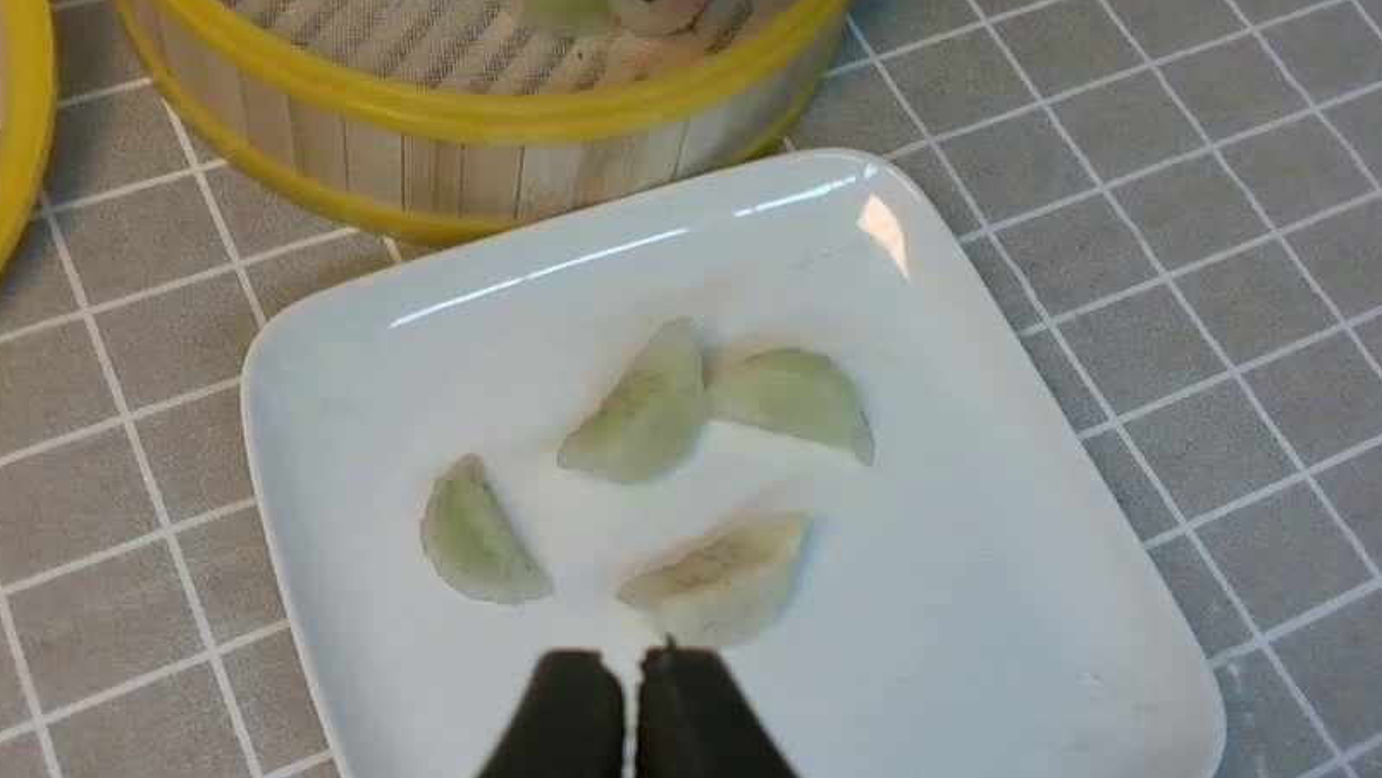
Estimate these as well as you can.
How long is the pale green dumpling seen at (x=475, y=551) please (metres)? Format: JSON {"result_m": 0.041}
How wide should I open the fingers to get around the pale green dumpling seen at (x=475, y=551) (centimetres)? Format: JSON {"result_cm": 2.6}
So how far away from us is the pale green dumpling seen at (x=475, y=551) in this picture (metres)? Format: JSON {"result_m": 0.435}
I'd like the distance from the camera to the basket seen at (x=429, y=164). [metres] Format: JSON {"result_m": 0.463}
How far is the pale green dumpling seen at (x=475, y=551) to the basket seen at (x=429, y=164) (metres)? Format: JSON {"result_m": 0.117}
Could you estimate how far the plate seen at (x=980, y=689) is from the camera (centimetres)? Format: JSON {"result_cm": 44.7}
